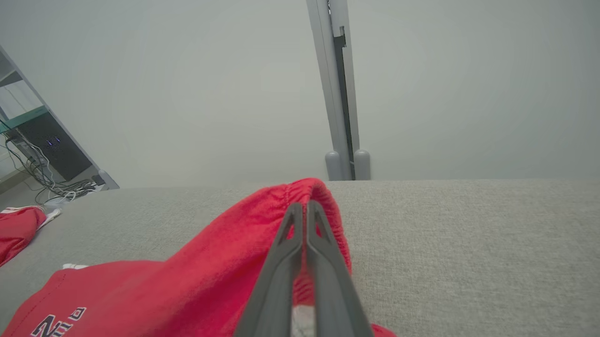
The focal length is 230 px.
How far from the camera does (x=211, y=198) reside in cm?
33.2

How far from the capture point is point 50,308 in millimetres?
182

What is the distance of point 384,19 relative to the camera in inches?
15.85

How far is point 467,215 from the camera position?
0.206m

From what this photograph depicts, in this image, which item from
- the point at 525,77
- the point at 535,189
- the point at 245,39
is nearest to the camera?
the point at 535,189

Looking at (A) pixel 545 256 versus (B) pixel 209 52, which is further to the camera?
(B) pixel 209 52

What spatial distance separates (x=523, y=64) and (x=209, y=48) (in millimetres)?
617

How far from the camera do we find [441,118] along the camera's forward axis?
1.561 ft

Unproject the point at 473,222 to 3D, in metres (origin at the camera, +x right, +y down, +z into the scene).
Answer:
(0.150, 0.030, 0.197)

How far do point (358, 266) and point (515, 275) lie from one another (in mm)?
105

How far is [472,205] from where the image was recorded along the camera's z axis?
21.6 centimetres

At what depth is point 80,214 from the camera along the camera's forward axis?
39.5 centimetres

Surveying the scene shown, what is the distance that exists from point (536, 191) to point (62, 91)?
3.862 ft

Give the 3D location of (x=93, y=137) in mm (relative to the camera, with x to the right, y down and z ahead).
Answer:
(-757, -183, 831)

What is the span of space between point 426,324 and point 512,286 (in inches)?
2.55

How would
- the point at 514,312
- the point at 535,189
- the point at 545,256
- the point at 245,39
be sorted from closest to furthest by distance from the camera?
the point at 514,312 → the point at 545,256 → the point at 535,189 → the point at 245,39

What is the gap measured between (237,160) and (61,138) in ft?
5.478

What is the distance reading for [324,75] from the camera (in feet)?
1.621

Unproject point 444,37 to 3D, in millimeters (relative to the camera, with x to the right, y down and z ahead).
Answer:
(251, -261, 392)

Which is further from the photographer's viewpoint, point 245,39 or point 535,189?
point 245,39

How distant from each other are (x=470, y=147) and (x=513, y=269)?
42.9 cm

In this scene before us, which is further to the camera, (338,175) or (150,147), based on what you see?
(150,147)

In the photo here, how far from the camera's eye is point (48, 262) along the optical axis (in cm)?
28.8
